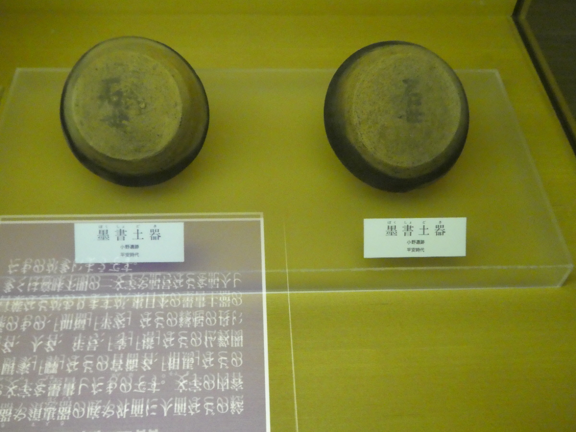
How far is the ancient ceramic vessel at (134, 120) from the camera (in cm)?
54.3
